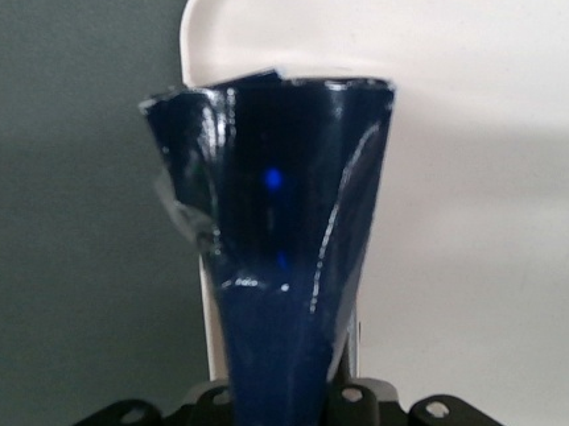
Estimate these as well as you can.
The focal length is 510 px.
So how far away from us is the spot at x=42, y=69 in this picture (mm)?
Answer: 214
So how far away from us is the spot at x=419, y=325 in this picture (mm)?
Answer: 241
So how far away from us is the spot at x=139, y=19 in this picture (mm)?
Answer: 206
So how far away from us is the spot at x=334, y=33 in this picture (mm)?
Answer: 201
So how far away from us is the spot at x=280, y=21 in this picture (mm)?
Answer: 200
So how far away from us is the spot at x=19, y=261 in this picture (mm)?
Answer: 242
